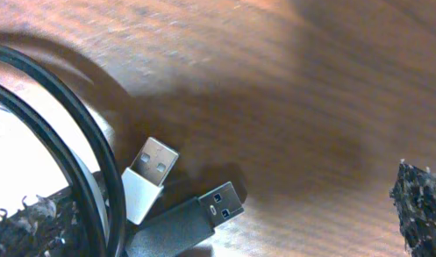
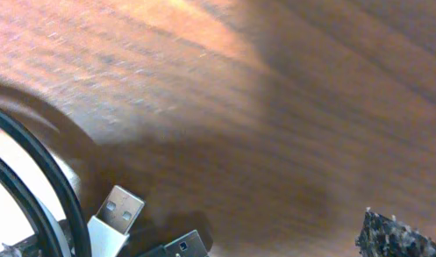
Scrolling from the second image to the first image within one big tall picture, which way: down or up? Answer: Down.
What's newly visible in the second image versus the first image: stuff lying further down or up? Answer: Up.
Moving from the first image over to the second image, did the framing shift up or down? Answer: Up.
